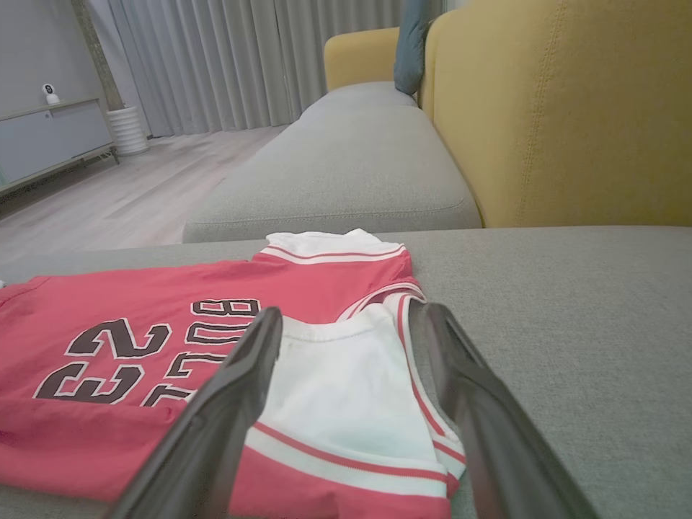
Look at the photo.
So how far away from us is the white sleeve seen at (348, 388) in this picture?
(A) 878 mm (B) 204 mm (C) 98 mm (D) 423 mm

(B)

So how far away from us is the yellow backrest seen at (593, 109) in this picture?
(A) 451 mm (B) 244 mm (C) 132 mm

(A)

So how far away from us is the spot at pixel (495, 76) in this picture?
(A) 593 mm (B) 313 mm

(A)

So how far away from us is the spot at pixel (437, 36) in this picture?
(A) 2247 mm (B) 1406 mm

(B)

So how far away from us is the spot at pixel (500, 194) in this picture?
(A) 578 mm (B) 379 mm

(A)

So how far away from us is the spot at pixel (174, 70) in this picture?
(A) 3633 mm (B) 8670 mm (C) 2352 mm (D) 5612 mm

(A)

